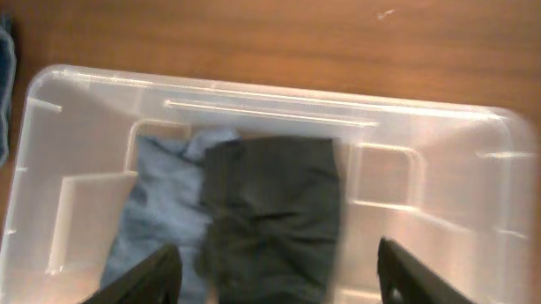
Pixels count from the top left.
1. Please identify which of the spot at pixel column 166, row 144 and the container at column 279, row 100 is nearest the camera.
container at column 279, row 100
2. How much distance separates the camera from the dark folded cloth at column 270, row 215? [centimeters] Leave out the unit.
30.1
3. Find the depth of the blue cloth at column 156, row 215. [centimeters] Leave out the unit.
30.0
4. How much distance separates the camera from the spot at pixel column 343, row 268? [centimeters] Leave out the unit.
33.3
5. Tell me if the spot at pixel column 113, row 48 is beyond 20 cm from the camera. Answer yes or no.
yes
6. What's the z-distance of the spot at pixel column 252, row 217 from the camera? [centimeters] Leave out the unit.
29.9
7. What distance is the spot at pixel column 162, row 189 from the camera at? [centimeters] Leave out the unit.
29.9
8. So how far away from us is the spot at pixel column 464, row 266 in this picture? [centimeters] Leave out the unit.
24.8
